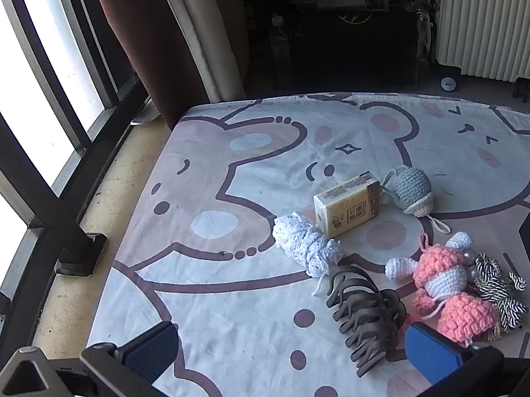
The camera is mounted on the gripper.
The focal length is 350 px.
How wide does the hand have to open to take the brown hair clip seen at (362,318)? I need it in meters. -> 0.064 m.
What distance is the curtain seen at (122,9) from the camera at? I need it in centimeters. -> 37.8 cm.
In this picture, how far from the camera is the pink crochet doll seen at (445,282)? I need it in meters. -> 0.307 m.
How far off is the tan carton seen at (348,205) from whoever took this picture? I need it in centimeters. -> 37.0 cm.
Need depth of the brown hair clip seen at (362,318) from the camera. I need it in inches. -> 11.6 in.
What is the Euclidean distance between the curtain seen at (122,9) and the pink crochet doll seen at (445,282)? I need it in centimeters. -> 56.0 cm.
